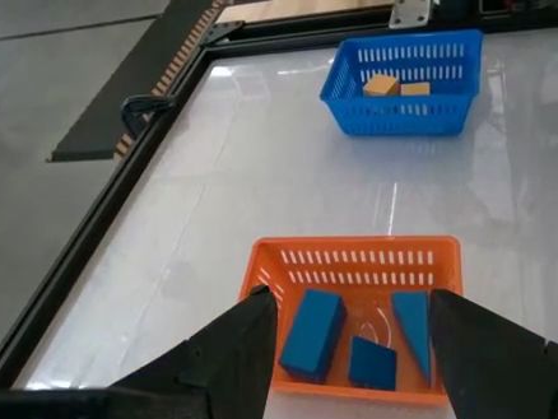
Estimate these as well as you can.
up/down in my cam frame to face the blue basket near x=401, y=78
[A] up
[B] down
Answer: A
Should the TCP slide left or right to align with the blue basket near x=401, y=78?
[A] right
[B] left
Answer: A
How far away is the orange basket near x=354, y=265 from the hand's fingertips?
[A] 22cm
[B] 95cm
[C] 45cm
Answer: A
Ignoring left-right and up-down, how far ahead of the fingers along the tool axis is the blue basket near x=401, y=78?
[A] 5cm
[B] 10cm
[C] 42cm
[D] 21cm
Answer: C
